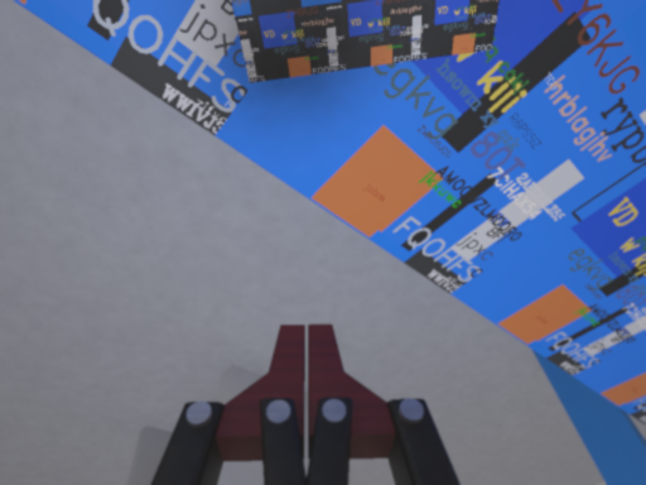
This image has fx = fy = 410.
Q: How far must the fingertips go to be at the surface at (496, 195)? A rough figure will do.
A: 36cm
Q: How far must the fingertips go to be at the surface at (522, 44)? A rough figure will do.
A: 32cm
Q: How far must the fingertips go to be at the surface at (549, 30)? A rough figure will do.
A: 33cm
